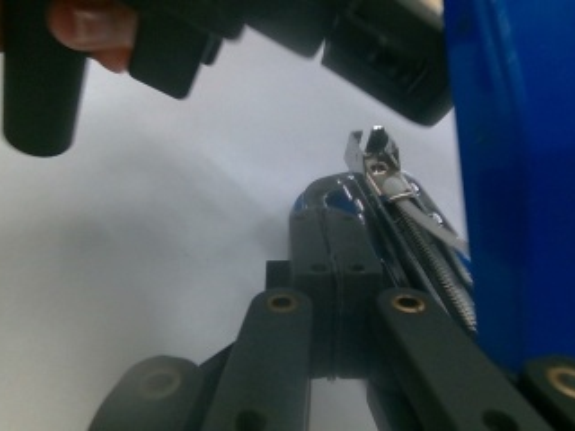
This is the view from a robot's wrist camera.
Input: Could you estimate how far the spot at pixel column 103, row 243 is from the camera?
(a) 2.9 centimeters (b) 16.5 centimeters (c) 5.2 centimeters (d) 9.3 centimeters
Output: b
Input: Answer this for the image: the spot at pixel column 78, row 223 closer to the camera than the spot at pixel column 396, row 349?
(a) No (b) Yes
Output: a
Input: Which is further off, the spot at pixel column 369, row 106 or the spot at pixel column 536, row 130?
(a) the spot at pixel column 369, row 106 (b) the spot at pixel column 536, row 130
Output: a
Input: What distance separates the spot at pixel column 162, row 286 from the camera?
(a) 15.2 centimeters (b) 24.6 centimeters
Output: a
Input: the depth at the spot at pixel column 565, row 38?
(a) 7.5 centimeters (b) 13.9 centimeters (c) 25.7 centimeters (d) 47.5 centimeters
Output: a
